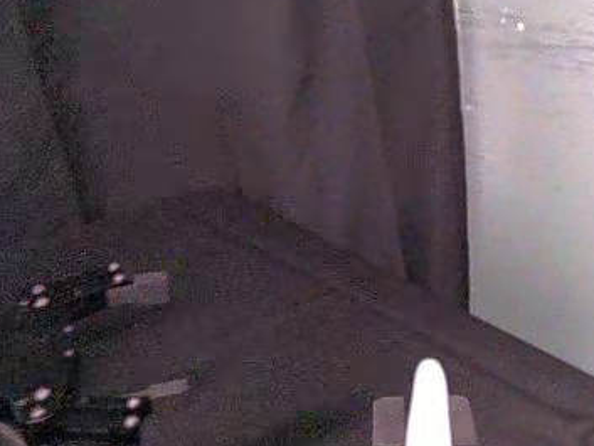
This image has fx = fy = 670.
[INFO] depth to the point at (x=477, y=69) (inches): 33
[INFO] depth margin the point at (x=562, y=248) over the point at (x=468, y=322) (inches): 12
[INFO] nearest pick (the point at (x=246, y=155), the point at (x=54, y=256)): point at (x=54, y=256)
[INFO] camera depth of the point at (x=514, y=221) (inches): 34
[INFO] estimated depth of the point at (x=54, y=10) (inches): 29
